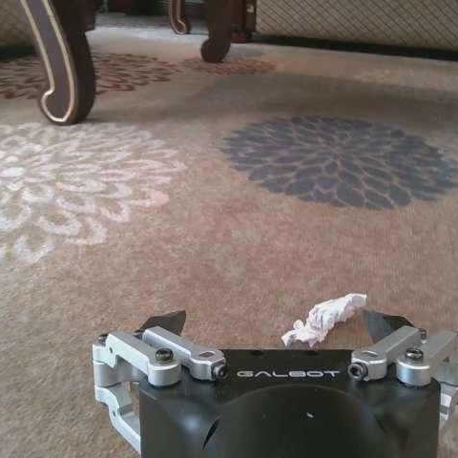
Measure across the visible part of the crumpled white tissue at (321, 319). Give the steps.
Actual size ≈ 6.1 cm
Edges: (294, 343), (354, 293)
Apparent size = √((354 - 294)² + (343 - 293)²) = 78 px
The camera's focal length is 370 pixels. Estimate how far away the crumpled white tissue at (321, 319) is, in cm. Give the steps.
Distance = focal length · actual size / apparent size = 370 · 6.1 / 78 = 28.9 cm
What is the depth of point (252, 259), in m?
0.37
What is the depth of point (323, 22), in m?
1.46
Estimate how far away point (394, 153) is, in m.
0.61
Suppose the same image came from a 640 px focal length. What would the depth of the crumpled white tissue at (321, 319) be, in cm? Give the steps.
Distance = focal length · actual size / apparent size = 640 · 6.1 / 78 = 50.1 cm
